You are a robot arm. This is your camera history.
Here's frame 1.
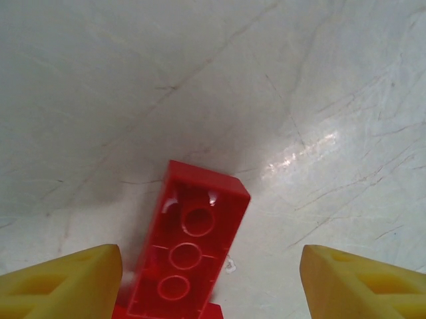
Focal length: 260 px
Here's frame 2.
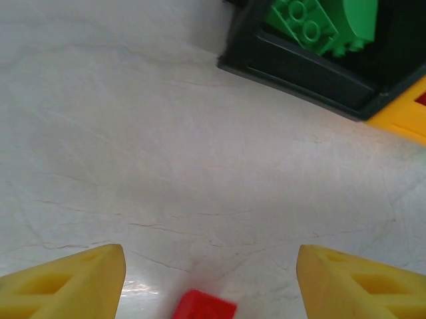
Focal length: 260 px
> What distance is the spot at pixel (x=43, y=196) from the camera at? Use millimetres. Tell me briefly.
Looks like 148mm.
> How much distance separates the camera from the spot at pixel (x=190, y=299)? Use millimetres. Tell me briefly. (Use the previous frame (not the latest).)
About 110mm.
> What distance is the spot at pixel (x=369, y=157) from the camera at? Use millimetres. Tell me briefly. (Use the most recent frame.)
Maybe 237mm.
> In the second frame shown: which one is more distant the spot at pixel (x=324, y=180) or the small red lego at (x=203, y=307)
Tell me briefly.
Farther: the spot at pixel (x=324, y=180)
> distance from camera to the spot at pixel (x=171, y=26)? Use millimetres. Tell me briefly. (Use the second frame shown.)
Roughly 166mm from the viewpoint.
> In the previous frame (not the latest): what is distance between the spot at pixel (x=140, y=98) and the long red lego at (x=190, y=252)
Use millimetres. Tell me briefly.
Best guess: 64mm.
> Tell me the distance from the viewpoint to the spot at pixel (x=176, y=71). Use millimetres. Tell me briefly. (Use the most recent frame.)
Maybe 169mm.
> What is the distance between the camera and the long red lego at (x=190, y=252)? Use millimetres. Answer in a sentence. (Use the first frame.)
The long red lego at (x=190, y=252) sits about 103mm away.
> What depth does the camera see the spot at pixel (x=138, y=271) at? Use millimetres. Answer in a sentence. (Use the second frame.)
That's 170mm.
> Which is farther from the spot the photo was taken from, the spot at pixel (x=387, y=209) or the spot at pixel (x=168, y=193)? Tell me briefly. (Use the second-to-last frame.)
The spot at pixel (x=387, y=209), I'd say.
